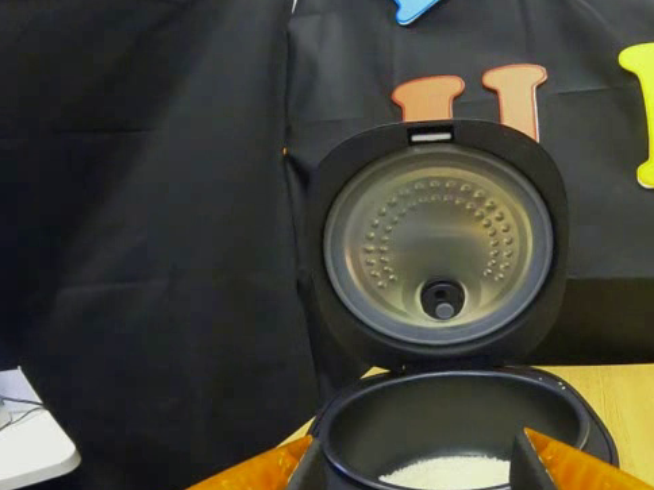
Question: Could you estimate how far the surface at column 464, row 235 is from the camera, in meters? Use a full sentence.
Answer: The surface at column 464, row 235 lies at roughly 0.325 m from the camera.

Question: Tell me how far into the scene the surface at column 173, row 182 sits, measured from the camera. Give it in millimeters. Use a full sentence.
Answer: Seen from the camera, the surface at column 173, row 182 lies at a depth of 834 mm.

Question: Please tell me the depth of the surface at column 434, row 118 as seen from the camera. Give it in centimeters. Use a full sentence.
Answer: The camera is separated from the surface at column 434, row 118 by 75.7 cm.

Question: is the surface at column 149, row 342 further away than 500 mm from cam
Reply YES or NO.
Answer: YES

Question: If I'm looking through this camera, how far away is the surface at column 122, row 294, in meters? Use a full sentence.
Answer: From the lens, the surface at column 122, row 294 is about 0.787 m away.

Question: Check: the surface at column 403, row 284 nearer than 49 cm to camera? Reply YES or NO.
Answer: YES

